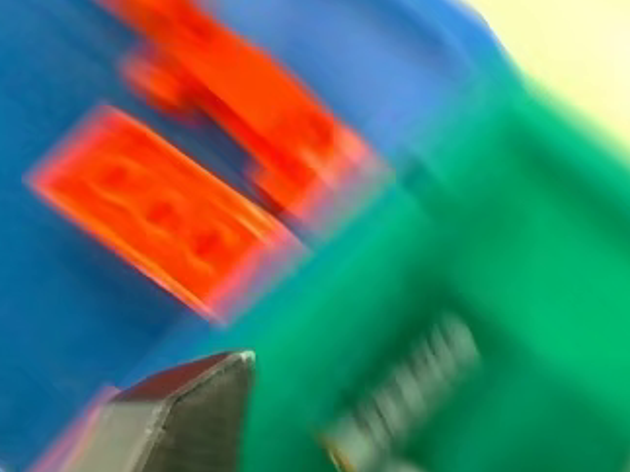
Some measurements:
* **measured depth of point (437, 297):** 19.3 cm
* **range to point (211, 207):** 19.5 cm
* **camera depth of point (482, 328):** 19.5 cm
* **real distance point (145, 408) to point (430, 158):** 9.6 cm
